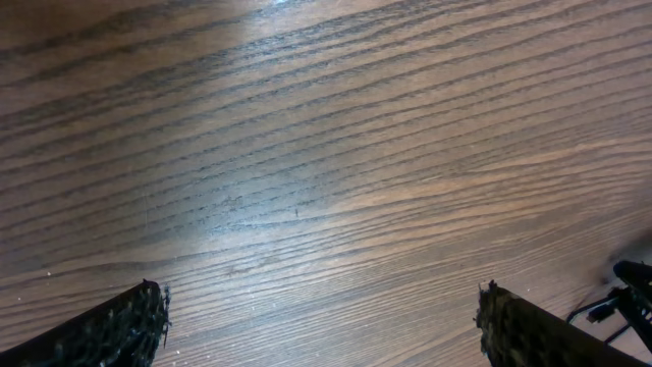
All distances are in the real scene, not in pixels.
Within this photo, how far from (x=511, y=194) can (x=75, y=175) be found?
24.8 cm

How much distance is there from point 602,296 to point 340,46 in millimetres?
394

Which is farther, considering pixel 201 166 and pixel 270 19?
pixel 201 166

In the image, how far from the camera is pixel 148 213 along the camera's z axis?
15.5 centimetres

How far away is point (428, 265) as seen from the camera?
0.773 feet

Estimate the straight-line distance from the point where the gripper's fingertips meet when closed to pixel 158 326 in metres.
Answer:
0.048

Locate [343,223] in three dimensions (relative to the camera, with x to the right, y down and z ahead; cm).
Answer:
(0.9, 2.3, 19.4)

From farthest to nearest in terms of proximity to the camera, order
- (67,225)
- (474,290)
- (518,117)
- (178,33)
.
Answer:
(474,290)
(518,117)
(67,225)
(178,33)

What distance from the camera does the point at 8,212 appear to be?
13.7cm

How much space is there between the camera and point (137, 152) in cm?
14.1

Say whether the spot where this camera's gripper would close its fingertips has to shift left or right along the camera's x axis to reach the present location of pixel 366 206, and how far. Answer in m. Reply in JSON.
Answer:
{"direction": "right", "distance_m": 0.023}

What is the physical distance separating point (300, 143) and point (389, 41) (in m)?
0.062

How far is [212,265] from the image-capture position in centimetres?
18.1

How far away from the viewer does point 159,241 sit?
164 mm

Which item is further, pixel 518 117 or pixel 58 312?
pixel 518 117

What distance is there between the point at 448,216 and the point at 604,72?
125mm

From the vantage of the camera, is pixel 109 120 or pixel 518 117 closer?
pixel 109 120

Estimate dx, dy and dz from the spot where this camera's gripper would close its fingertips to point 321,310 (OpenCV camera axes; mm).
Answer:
(-4, 52, 130)

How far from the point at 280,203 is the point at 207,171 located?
41mm

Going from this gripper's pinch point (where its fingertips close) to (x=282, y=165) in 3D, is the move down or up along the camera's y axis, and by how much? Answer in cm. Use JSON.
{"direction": "up", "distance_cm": 4.3}

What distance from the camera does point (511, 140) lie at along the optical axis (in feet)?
0.659

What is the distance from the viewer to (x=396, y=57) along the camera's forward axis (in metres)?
0.154

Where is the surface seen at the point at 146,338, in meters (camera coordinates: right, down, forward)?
(-0.048, 0.041, 0.087)

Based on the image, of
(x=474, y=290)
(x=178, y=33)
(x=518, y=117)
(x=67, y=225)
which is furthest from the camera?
(x=474, y=290)

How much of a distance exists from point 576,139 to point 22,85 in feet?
0.958

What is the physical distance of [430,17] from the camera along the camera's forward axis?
0.492 ft

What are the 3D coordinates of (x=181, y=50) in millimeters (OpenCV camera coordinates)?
(-57, -52, 128)
